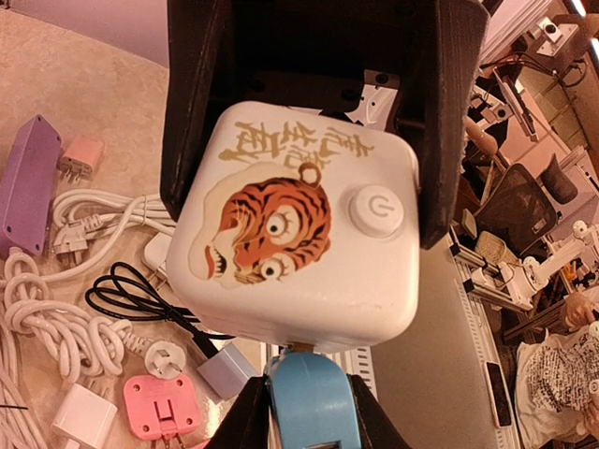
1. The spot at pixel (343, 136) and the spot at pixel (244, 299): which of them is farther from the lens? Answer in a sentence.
The spot at pixel (343, 136) is the more distant one.
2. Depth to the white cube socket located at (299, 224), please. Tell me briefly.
Around 6.9 centimetres.
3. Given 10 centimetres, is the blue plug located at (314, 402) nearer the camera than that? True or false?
true
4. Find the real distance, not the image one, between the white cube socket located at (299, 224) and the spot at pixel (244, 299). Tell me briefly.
roughly 1.9 centimetres
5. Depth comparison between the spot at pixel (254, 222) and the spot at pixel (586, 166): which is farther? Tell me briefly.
The spot at pixel (586, 166).
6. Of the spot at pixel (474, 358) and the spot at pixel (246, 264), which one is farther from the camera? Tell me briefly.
The spot at pixel (474, 358), by depth.
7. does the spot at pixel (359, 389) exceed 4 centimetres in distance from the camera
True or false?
true
